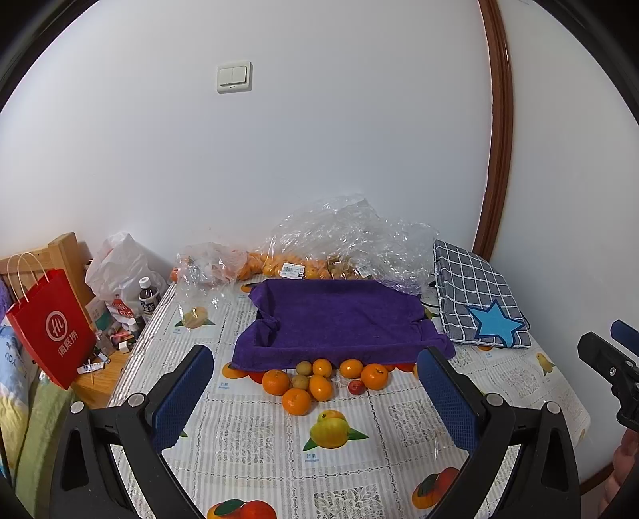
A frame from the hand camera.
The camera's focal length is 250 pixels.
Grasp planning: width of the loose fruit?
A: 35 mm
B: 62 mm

A

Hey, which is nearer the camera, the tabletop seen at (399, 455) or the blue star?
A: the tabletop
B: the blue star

A

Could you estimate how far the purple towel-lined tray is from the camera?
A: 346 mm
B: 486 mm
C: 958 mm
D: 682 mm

B

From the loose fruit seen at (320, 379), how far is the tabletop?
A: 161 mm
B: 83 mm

A

